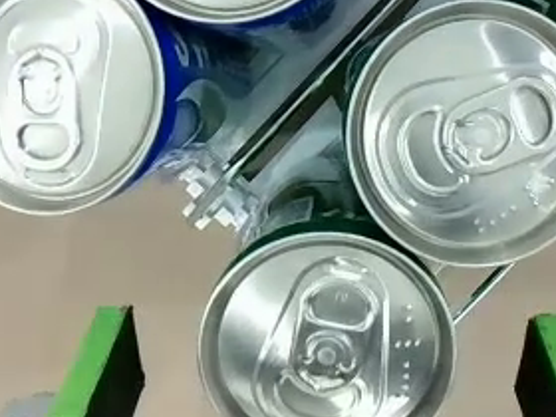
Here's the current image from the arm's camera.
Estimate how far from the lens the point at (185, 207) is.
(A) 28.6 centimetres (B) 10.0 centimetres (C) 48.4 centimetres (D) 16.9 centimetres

A

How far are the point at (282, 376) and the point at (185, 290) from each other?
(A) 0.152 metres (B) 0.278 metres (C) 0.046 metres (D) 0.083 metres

A

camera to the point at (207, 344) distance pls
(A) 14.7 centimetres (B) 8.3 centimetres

A

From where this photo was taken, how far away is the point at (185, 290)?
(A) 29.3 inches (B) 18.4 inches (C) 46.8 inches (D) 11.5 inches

D

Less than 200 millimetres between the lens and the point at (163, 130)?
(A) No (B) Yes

B

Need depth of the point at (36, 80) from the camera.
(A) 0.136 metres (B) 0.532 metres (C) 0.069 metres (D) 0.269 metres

A

